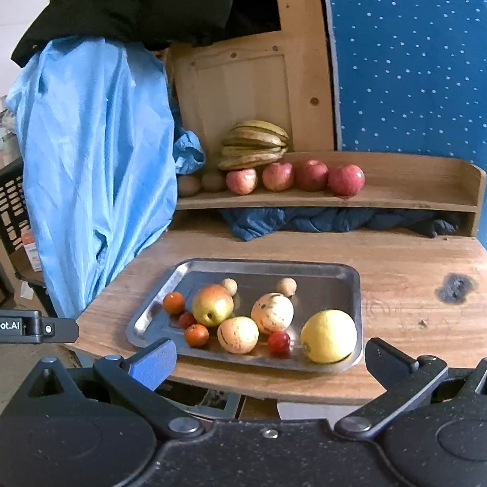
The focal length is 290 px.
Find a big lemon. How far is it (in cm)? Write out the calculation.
Pixel: (329, 335)
Opposite edges: (328, 309), (328, 364)
Span in the image = 364 - 309 = 55 px
True span ~ 5.7 cm
Distance from the camera = focal length * true span / span in the image = 290 * 5.7 / 55 = 30.1 cm
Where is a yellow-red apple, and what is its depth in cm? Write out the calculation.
Pixel: (213, 305)
Opposite edges: (212, 284), (212, 327)
Span in the image = 327 - 284 = 43 px
True span ~ 5.4 cm
Distance from the camera = focal length * true span / span in the image = 290 * 5.4 / 43 = 36.4 cm
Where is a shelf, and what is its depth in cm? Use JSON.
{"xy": [416, 195], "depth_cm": 51.7}
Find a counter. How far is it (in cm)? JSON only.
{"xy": [444, 332], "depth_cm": 31.7}
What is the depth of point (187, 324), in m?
0.36
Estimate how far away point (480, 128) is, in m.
0.45
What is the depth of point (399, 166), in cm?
55.7
